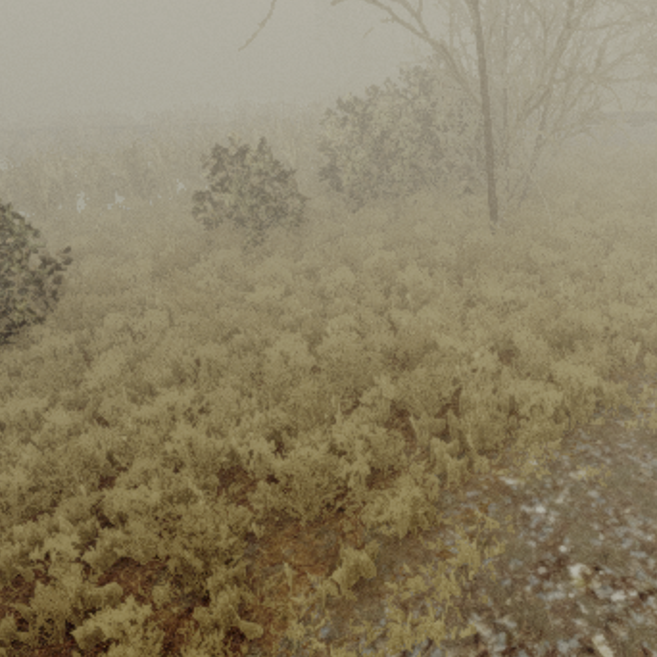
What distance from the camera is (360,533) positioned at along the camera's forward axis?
5758mm

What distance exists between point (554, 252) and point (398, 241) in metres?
3.23

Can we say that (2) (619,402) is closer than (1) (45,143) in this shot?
Yes

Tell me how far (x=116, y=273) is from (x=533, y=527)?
9056mm

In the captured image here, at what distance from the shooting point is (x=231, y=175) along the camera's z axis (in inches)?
536

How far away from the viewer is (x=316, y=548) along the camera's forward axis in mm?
5697

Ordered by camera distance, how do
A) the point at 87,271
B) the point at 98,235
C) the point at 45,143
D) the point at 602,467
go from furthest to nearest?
1. the point at 45,143
2. the point at 98,235
3. the point at 87,271
4. the point at 602,467

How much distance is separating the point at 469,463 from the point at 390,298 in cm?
392

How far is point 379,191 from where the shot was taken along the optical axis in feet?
52.6

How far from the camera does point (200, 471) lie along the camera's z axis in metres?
6.71

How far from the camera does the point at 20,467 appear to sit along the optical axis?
22.0ft

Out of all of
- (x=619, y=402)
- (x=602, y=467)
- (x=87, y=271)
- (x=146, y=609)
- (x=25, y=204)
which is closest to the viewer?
(x=146, y=609)

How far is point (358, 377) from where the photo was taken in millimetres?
7916

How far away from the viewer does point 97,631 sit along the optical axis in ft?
17.1

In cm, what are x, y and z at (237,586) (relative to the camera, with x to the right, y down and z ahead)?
(-72, 215, 544)

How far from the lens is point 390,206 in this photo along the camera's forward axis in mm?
14722

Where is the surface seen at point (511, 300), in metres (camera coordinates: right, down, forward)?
(3.00, -0.46, 9.62)

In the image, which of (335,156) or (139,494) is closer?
(139,494)

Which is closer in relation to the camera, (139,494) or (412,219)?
(139,494)

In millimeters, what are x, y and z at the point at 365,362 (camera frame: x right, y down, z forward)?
(511, 412, 7805)

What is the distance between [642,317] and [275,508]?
215 inches
